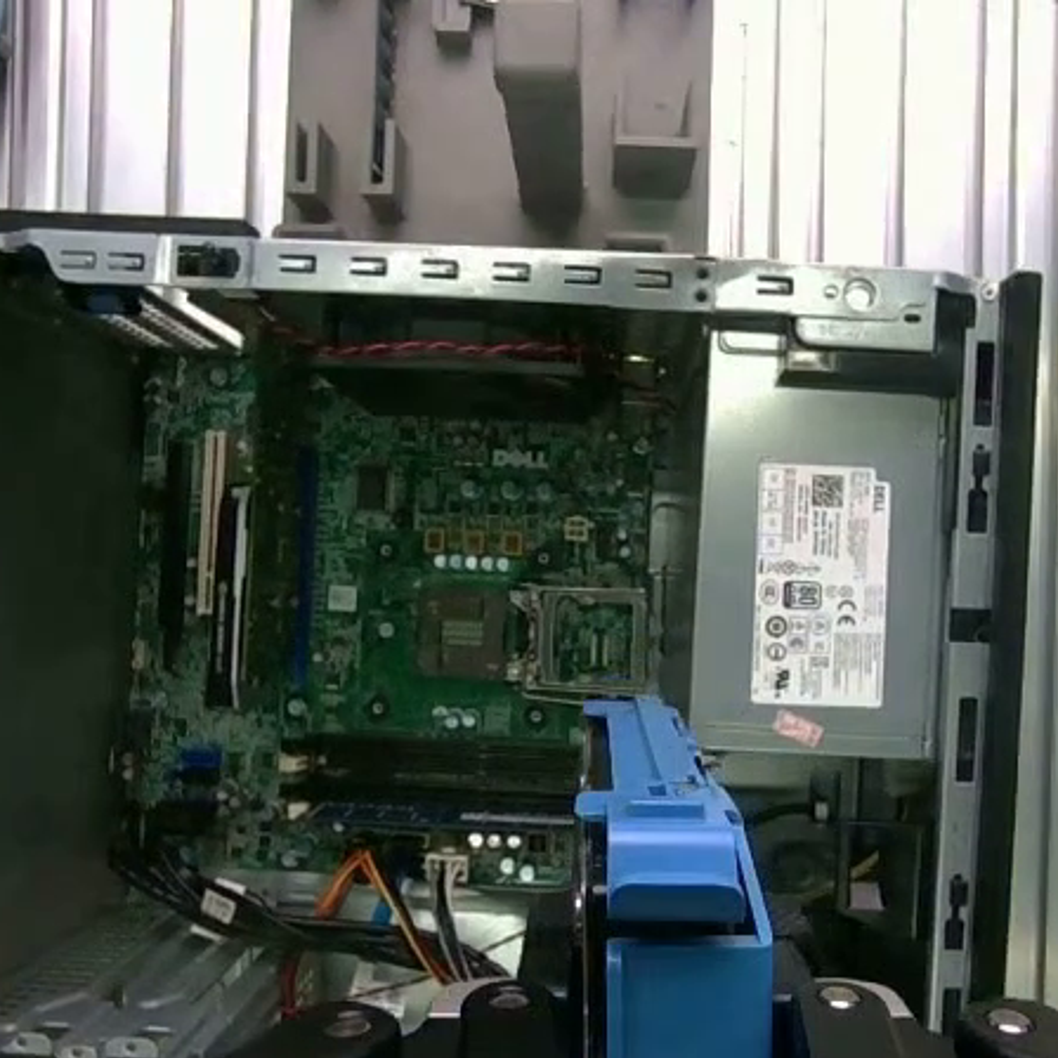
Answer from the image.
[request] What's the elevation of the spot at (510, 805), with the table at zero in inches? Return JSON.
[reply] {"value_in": 1.2}
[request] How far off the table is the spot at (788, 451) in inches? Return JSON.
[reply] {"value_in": 6.4}
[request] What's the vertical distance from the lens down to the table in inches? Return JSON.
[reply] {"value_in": 18.3}
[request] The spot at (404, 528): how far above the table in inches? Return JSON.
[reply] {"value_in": 0.8}
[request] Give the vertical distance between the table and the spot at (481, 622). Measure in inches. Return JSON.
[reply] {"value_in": 0.9}
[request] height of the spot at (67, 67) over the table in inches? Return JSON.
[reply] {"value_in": 0.0}
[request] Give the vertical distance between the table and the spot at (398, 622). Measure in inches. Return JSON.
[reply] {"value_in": 0.8}
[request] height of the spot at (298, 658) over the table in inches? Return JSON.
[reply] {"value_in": 1.0}
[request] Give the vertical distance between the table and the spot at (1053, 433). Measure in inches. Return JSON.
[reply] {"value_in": 0.0}
